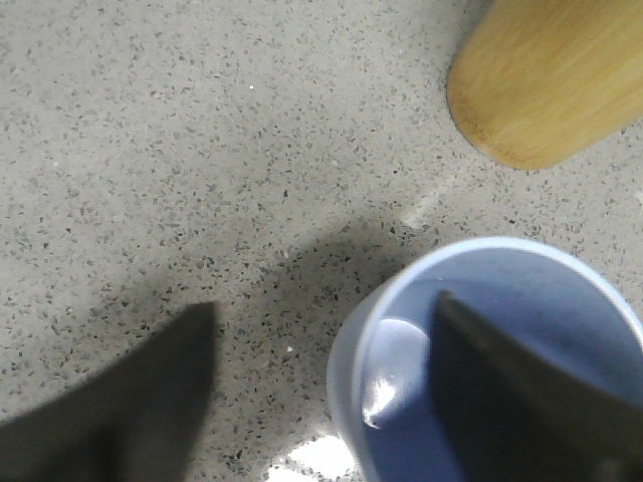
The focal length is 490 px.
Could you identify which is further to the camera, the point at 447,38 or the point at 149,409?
the point at 447,38

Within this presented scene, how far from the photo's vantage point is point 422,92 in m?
0.254

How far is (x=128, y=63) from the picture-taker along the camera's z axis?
0.232 metres

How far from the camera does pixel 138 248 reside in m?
0.211

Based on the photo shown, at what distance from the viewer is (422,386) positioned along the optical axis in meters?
0.193

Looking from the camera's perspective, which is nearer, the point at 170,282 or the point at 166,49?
the point at 170,282

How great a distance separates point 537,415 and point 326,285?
0.146 meters

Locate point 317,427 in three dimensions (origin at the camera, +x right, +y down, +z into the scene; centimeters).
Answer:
(-0.2, 8.6, 20.4)

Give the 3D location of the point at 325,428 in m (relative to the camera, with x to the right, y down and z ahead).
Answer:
(0.001, 0.087, 0.205)

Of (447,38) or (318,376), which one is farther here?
(447,38)

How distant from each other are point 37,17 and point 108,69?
4.1 centimetres

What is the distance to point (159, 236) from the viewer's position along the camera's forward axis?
214 millimetres

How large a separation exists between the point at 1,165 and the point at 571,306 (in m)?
0.222

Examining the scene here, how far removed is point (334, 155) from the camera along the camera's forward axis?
237 millimetres

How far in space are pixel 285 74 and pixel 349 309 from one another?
0.118 metres

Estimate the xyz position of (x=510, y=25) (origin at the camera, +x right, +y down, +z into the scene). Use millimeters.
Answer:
(72, -74, 190)

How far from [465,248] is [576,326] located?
4.2 cm

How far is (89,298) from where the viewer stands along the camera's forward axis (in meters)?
0.202

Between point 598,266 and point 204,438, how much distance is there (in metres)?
0.200

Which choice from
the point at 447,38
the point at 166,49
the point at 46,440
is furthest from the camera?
the point at 447,38

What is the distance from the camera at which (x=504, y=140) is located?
0.749ft

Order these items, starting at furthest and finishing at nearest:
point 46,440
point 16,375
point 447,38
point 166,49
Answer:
point 447,38
point 166,49
point 16,375
point 46,440

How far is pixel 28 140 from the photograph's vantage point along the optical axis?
21.5 centimetres
